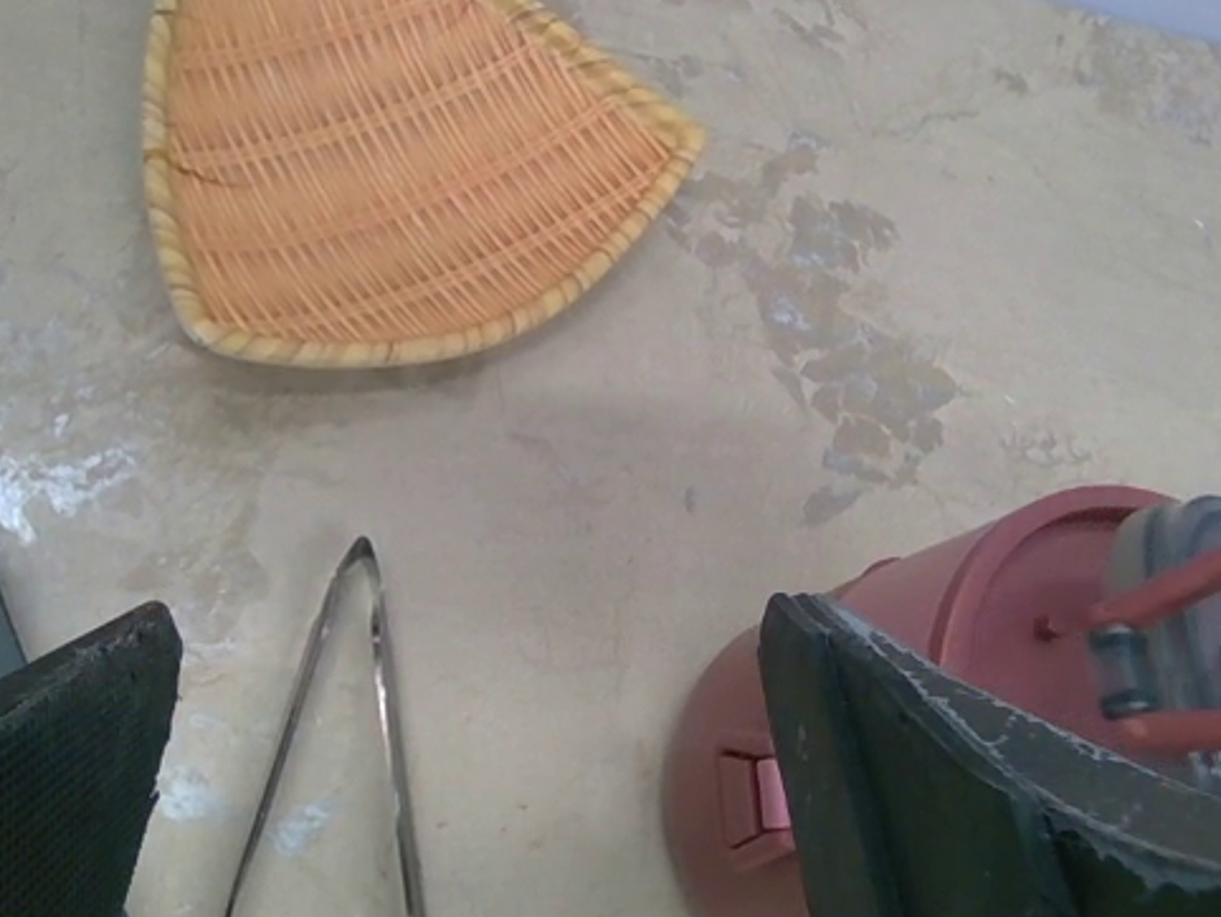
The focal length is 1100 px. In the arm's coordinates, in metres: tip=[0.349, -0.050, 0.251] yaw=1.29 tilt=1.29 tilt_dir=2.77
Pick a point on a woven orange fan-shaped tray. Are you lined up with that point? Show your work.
Woven orange fan-shaped tray: pixel (414, 160)
Where the gripper would land if it went straight down: (297, 804)
Gap right in the image: about 0.020 m
Gap up in the image: about 0.251 m
Image right, in the arm's axes = (cos(yaw), sin(yaw)) = (cos(1.29), sin(1.29)) = (0.277, 0.961)
Image up, in the arm's axes = (-sin(yaw), cos(yaw)) = (-0.961, 0.277)
Move = gap right * image right + gap up * image up = 0.020 * (0.277, 0.961) + 0.251 * (-0.961, 0.277) = (-0.236, 0.089) m
New position = tip + move = (0.349, -0.050) + (-0.236, 0.089) = (0.113, 0.039) m
Length of the move = sqrt((-0.236)^2 + 0.089^2) = 0.252 m
Lined up (within 0.02 m)? 0.252 >= 0.02, so no
